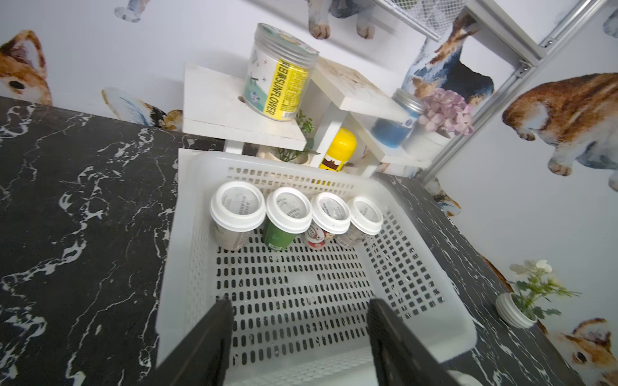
When the yellow bottle is moved to the yogurt cup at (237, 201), does it go right or left in the photo? Left.
Using the wrist camera's axes, express the position of the yogurt cup at (237, 201) relative to the basket at (299, 292) as left/right, up/down and forward/back distances. Answer in millimetres. 83 millimeters to the left, 123 millimeters up, 21 millimeters back.
Is the yogurt cup too wide to fit in the gripper, which opens to 50 millimeters? Write 1 for yes and 0 for no. 1
i need to know: does the yogurt cup go farther from the camera or closer to the camera when it's moved to the yellow bottle? Farther.
To reach the basket at (299, 292), which vertical direction in the picture must the yellow bottle travel? Down.
